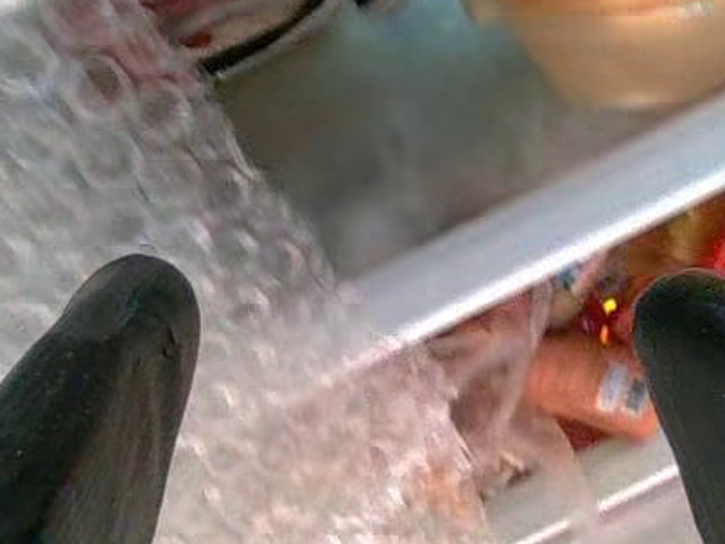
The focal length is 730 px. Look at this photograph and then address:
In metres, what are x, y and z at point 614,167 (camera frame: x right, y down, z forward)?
(0.099, -0.041, 0.281)

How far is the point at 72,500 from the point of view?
0.06 m

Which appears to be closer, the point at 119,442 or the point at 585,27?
the point at 119,442

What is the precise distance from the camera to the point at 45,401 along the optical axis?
66 mm

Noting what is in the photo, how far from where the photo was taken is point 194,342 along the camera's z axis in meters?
0.10

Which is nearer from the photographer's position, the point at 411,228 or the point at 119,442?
the point at 119,442

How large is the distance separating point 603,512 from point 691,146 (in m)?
0.25

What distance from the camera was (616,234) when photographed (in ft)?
0.89

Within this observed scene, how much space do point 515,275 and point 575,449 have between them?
21.6 centimetres

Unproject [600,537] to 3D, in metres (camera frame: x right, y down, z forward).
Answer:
(0.150, 0.168, 0.449)

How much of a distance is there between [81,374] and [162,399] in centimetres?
1.7

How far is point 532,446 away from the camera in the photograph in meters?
0.44

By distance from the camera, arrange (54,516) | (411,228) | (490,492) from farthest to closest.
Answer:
(490,492)
(411,228)
(54,516)

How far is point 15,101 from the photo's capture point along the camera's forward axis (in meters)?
0.11

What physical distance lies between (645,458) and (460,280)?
0.23m

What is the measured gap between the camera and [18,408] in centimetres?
6.5

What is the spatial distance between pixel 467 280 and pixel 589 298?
0.20 meters

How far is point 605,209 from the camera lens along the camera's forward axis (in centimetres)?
27.2

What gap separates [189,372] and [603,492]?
39.5 cm

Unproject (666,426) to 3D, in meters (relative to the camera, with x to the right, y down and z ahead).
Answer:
(0.042, 0.021, 0.097)

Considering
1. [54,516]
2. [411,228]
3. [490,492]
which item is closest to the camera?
[54,516]

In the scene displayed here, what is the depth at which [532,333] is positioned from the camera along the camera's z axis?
1.272ft
